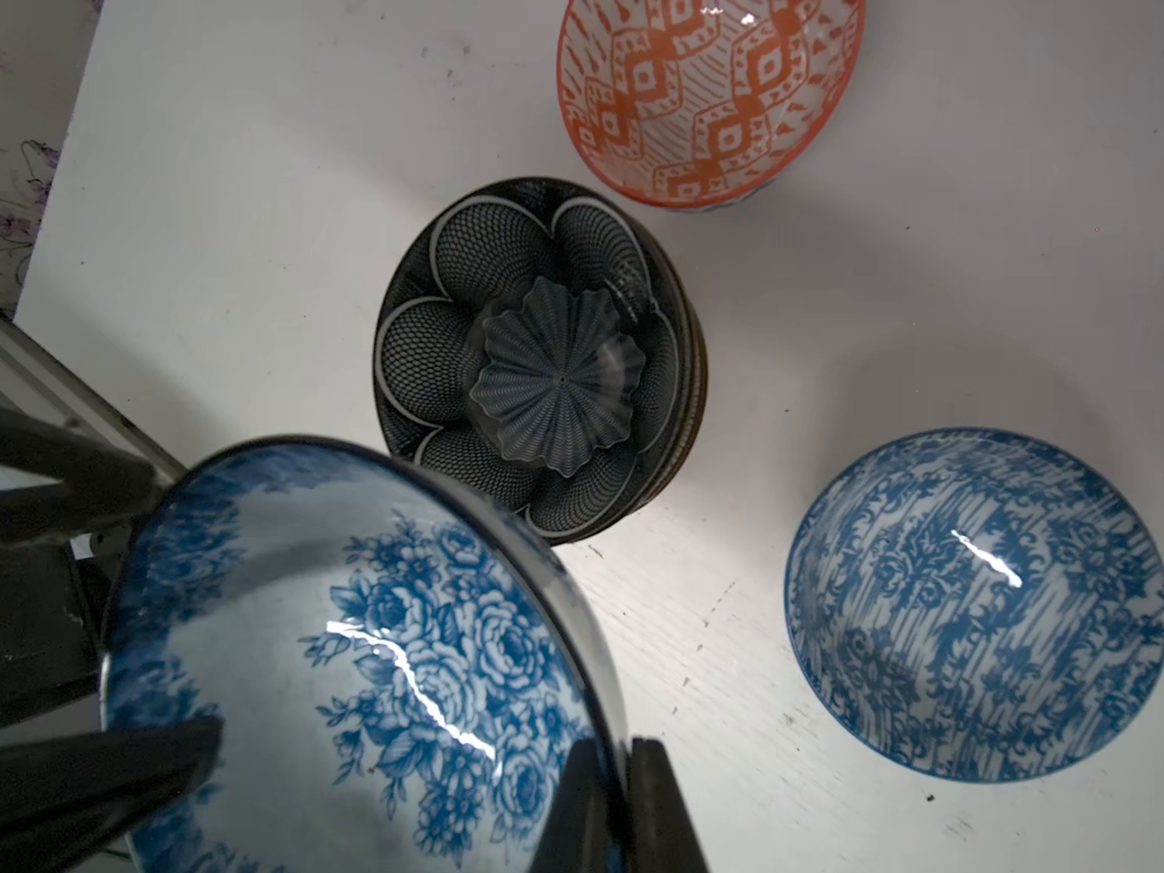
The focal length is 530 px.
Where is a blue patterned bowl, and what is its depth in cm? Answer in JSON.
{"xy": [975, 576], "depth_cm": 22.2}
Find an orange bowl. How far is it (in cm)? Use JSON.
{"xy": [699, 89], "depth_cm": 24.7}
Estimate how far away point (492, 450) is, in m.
0.212
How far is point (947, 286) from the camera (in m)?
0.230
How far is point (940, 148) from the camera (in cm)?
22.9
